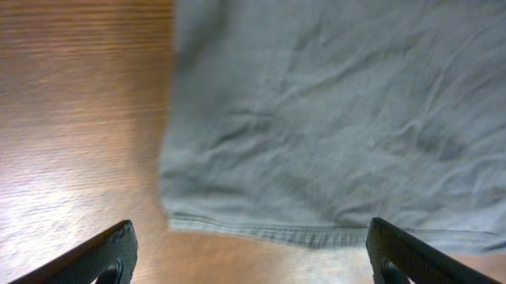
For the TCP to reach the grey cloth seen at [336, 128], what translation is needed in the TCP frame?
50 mm to the right / 13 mm up / 69 mm forward
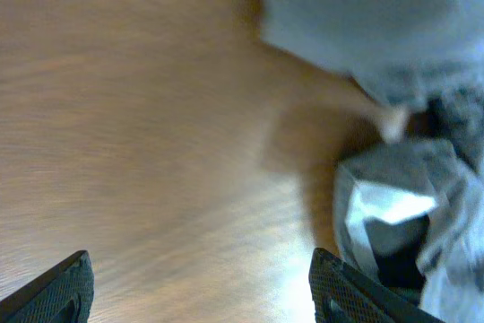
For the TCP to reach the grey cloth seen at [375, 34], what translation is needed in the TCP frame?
142 mm to the right / 62 mm up / 189 mm forward
